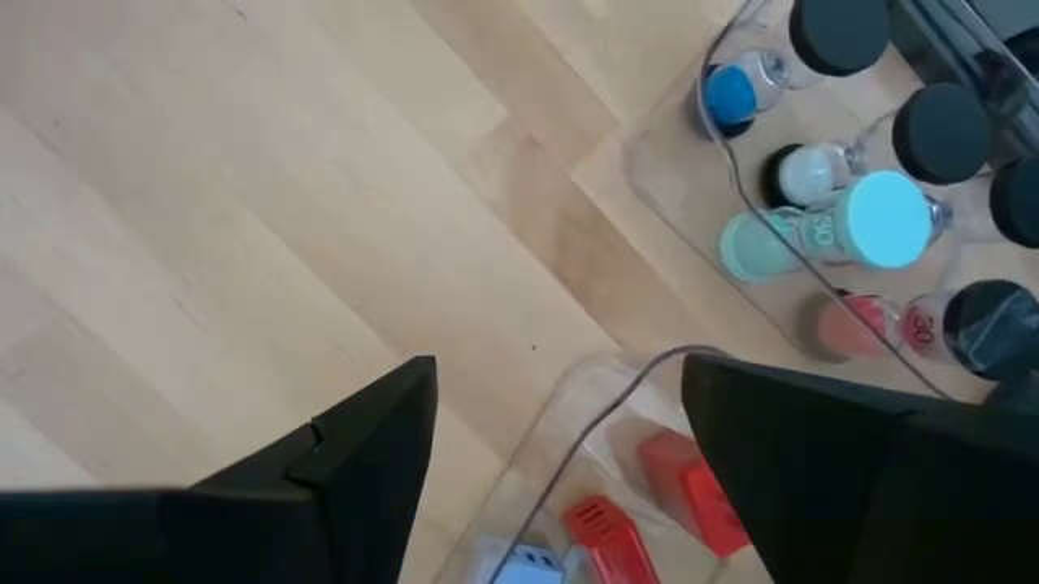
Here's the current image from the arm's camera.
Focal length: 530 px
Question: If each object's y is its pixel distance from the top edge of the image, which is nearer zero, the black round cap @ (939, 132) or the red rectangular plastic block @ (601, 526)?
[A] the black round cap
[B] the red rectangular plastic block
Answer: [A] the black round cap

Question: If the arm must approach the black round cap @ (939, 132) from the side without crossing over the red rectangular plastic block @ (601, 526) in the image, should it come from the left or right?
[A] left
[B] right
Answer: [B] right

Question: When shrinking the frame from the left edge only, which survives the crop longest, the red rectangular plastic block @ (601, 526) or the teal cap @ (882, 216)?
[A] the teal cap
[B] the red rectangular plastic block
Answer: [A] the teal cap

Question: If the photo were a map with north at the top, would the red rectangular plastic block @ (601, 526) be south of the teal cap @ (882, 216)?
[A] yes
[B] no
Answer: [A] yes

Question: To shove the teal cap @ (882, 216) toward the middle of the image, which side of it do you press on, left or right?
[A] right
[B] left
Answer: [A] right

